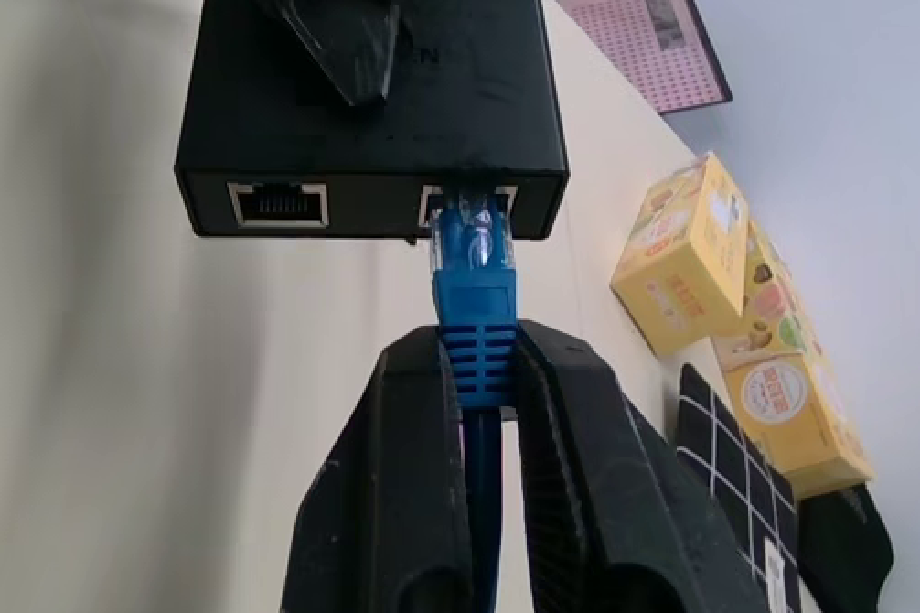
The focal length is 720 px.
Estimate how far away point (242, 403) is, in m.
0.219
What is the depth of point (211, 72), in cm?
12.0
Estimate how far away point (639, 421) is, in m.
0.076
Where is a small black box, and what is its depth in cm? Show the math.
Position in the image: (277, 161)
Edges: (188, 98), (555, 102)
Span in the image = √((555 - 188)² + (102 - 98)²) = 367 px
Actual span ≈ 6.1 cm
Distance from the camera = focal length × actual span / span in the image = 720 × 6.1 / 367 = 12.0 cm
